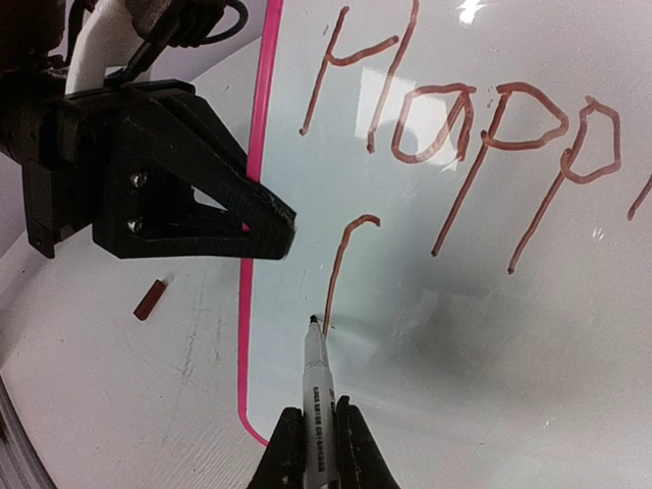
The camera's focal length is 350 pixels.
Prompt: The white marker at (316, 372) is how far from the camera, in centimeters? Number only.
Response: 10.2

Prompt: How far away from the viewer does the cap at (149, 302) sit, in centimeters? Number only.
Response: 30.4

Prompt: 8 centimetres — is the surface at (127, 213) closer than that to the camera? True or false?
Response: false

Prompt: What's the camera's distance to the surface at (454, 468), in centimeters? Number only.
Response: 14.7

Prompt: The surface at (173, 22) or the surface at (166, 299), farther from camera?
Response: surface at (166, 299)

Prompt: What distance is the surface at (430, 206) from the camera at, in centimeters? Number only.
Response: 10.8

